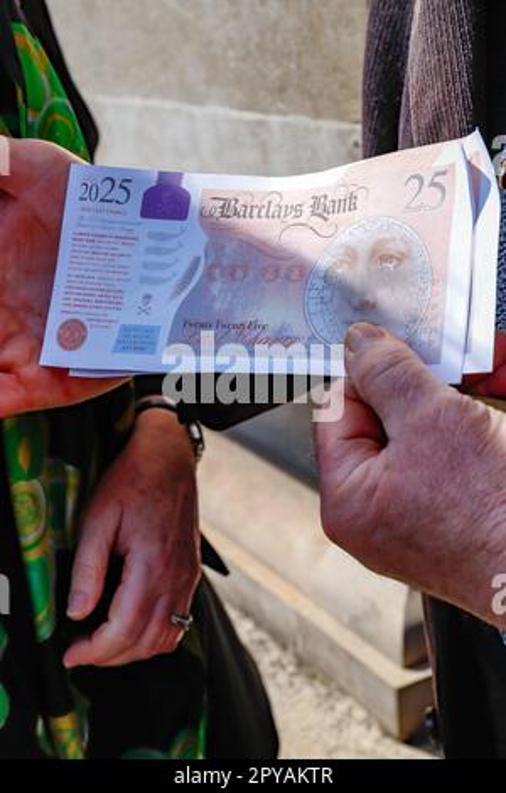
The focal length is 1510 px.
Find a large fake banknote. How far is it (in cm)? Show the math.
Position in the image: (277, 265)
Edge pixels: (54, 285), (496, 245)
Size in the image = sqrt((496 - 54)^2 + (285 - 245)^2) = 444 px
Actual size ≈ 18.0 cm
Depth = focal length * actual size / size in the image = 1510 * 18.0 / 444 = 61.2 cm
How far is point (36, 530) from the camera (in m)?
0.67
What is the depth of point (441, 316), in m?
0.58
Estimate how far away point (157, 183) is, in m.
0.63
